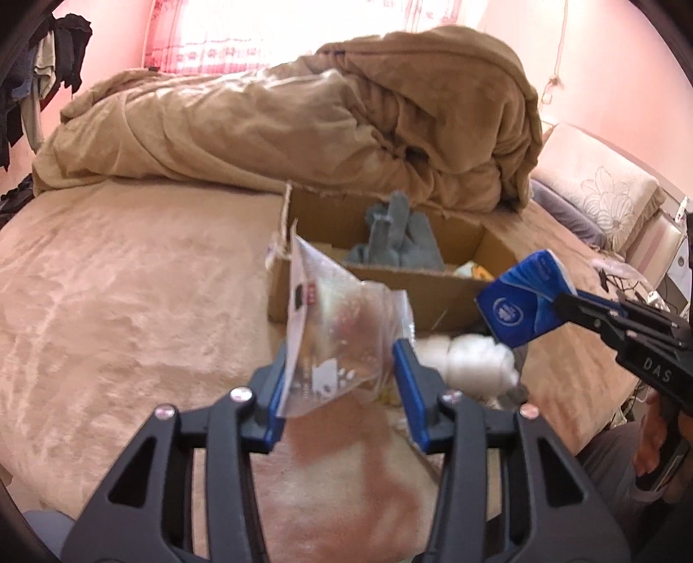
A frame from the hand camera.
### Say the depth of the bedspread near (130, 303). Measure in metres. Reply in plain English.
Around 0.17 m.

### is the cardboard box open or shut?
open at the top

### Ranking the spot at pixel (355, 353) and the cardboard box near (440, 299) by distance from the camera, which comes out farther? Reply in plain English.
The cardboard box near (440, 299) is the farther one.

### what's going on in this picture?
two hand-held grippers are holding a clear plastic bag and a blue packet over a bed, with a cardboard box and a bunched-up brown blanket behind them.

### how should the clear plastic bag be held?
pinch it gently so it doesn't tear

